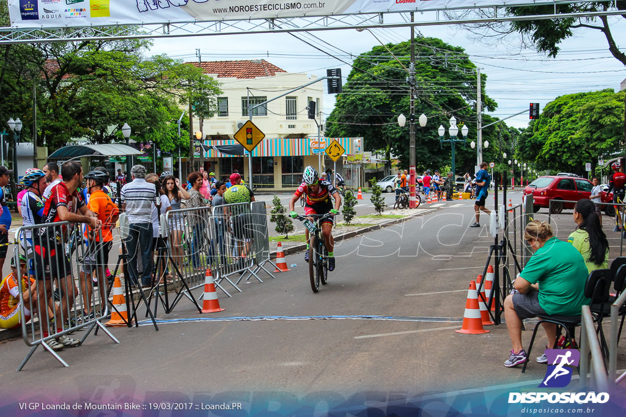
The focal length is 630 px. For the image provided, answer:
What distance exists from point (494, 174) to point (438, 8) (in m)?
6.91

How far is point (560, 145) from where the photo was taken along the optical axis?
204 ft

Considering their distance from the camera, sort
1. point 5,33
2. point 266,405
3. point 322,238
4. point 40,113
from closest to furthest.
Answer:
point 266,405 → point 322,238 → point 5,33 → point 40,113

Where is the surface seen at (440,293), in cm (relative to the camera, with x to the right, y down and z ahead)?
(195, 130, 970)

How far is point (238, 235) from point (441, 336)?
5.01 metres

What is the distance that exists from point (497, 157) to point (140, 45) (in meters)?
55.6

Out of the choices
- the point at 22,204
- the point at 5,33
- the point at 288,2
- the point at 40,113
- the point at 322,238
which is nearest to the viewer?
the point at 22,204

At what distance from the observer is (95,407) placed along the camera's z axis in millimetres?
4969

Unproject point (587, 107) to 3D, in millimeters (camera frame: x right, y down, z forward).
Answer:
(21802, -8052, 50312)

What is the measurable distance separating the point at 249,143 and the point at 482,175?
22.9 feet

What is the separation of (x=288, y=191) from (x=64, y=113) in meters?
29.5

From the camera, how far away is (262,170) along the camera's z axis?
61.1 m

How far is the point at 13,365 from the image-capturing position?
6434 mm

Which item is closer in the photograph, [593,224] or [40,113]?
[593,224]

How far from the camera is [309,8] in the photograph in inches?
513

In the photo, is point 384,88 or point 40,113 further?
point 384,88

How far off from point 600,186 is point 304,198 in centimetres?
1701

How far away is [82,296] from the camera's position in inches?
283

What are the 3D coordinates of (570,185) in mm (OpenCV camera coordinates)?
(11422, -1003, 28109)

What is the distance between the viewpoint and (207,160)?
2419 inches

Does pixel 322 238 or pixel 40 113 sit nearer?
pixel 322 238

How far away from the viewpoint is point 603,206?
13.3 m

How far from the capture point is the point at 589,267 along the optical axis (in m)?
6.66
